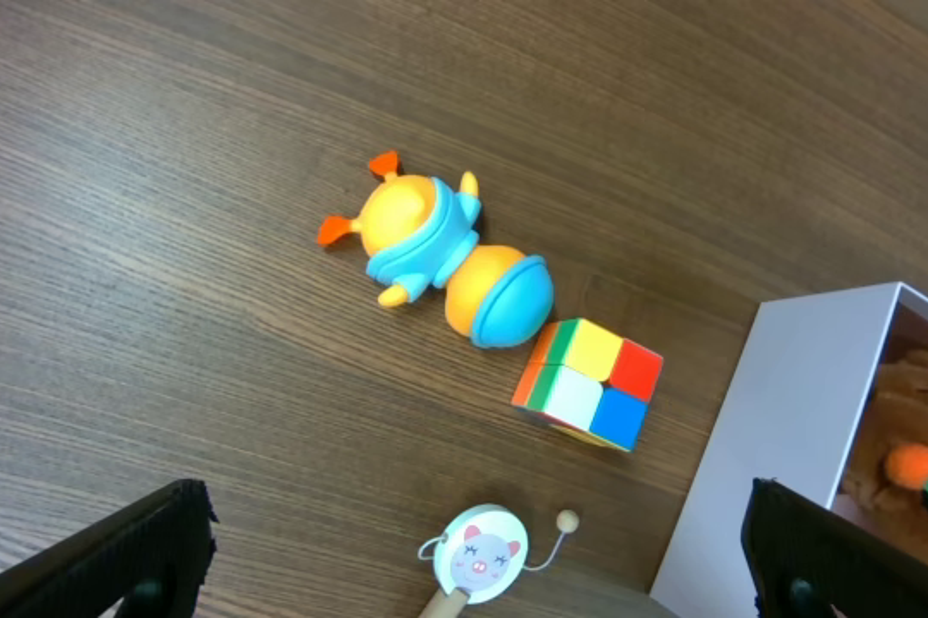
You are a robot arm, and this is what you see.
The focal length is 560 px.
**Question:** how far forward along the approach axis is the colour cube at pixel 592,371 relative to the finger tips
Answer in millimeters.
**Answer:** 154 mm in the pointing direction.

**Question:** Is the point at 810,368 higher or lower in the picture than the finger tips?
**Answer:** In the picture, the point at 810,368 appears higher than the finger tips.

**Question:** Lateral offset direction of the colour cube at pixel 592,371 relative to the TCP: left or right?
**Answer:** Right, as far as I can tell.

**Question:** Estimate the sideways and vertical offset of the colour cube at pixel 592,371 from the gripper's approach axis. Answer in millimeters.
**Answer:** The gripper should go 53 mm right and 71 mm down.

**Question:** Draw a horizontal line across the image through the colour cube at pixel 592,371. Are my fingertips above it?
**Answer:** No.

